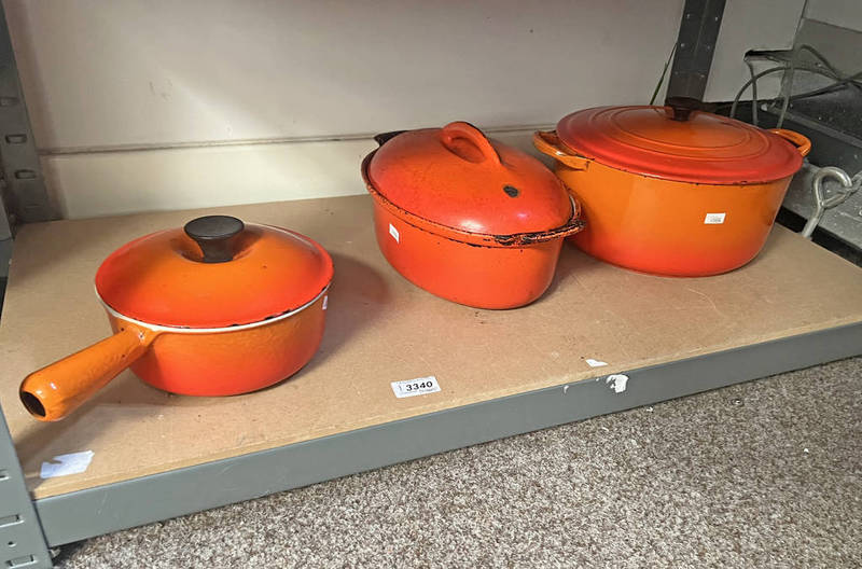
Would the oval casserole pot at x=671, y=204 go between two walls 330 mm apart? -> Yes.
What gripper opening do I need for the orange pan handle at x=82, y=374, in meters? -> About 0.037 m, judging by the image.
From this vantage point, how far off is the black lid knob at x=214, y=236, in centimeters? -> Estimated at 86.3 cm.
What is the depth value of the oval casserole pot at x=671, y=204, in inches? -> The camera is 42.0 in from the oval casserole pot at x=671, y=204.
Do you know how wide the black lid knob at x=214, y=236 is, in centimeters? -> Maybe 4.7 cm.
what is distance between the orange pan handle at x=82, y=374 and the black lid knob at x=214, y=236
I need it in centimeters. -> The distance is about 16.6 cm.
